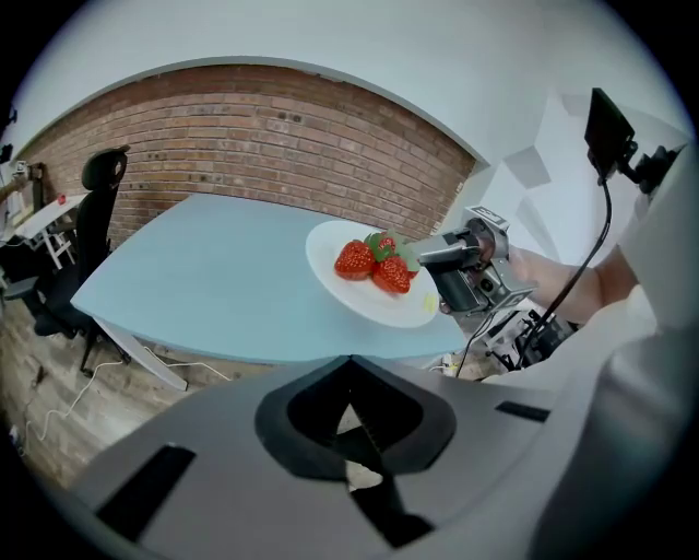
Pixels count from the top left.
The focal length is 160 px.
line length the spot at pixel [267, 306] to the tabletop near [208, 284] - 0.160 metres.
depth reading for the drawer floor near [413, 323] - Drawer floor not found.
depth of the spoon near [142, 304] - Spoon not found.
